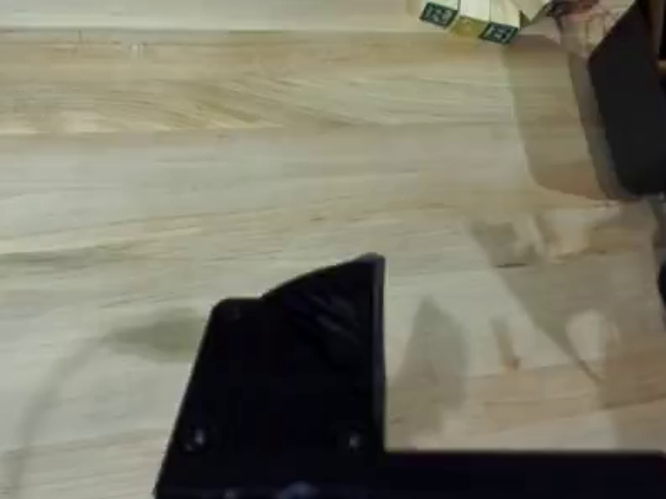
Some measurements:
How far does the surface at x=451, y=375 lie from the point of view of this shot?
50.7 cm
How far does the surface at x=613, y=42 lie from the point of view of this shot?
51.4 cm
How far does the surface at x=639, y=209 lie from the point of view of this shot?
57.5 cm
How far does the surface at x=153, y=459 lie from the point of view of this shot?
45.5 cm
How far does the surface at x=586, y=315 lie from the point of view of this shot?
54.0 cm
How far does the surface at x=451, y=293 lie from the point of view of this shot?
52.3 cm
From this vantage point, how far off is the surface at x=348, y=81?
55.2 cm
